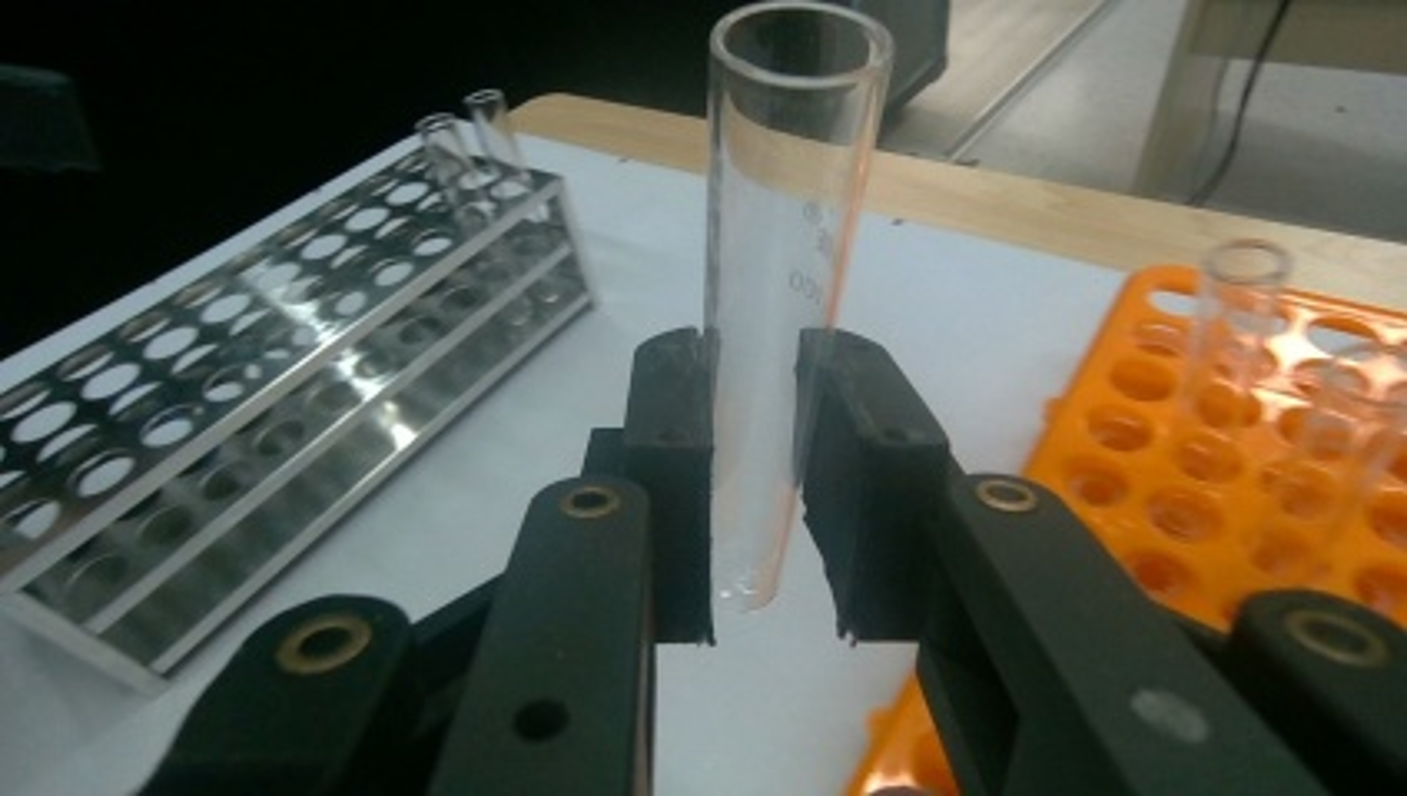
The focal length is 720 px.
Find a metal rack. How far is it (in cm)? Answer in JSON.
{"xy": [207, 436], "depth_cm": 23.7}
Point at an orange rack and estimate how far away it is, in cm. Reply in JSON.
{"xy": [1159, 479], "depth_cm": 19.6}
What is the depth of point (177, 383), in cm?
25.5
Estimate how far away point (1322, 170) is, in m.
1.468
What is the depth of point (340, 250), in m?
0.304
